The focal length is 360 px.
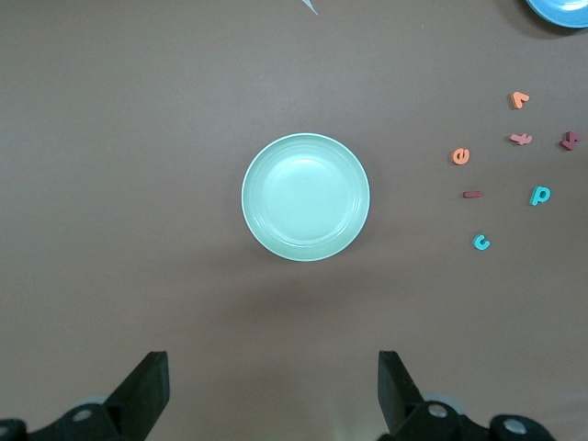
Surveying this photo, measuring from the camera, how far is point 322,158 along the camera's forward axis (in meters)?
0.56

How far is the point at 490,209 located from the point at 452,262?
107 mm

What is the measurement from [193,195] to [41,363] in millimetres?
401

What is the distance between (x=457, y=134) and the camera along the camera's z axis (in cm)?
56.1

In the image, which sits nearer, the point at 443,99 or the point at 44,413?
the point at 443,99

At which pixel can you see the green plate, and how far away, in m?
(305, 197), 0.566 m

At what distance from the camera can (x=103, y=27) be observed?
519 millimetres

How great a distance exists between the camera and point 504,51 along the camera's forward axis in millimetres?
540

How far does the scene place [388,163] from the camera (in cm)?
56.6

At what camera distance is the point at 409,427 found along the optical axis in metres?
0.10

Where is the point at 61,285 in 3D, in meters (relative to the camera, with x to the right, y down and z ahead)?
(-0.392, 0.101, 0.587)

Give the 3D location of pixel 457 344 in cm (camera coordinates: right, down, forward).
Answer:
(28.3, 21.3, 62.5)

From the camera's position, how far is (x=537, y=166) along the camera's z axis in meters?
0.57

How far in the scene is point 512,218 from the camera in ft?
1.93

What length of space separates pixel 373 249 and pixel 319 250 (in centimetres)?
9.4

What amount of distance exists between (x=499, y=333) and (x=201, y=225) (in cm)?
54.8

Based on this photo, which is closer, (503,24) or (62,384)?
(503,24)
